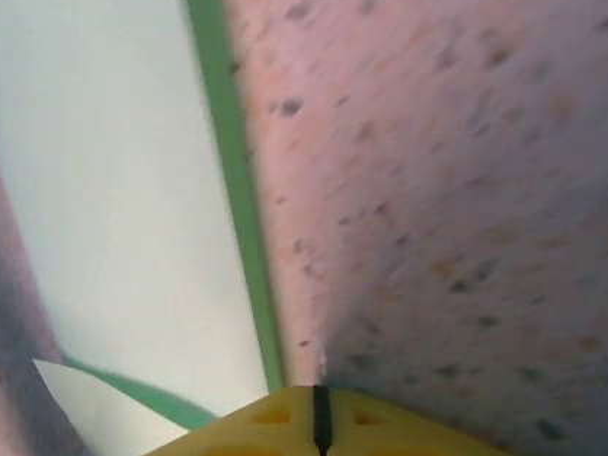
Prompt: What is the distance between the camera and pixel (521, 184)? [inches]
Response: approximately 2.4 inches

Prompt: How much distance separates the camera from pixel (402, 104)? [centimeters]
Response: approximately 6.7 centimeters

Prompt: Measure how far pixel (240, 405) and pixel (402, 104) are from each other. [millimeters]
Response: approximately 72 millimeters

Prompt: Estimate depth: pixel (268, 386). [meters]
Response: approximately 0.105 meters

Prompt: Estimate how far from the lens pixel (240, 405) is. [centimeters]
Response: approximately 11.4 centimeters

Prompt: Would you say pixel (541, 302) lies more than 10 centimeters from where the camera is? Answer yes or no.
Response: no

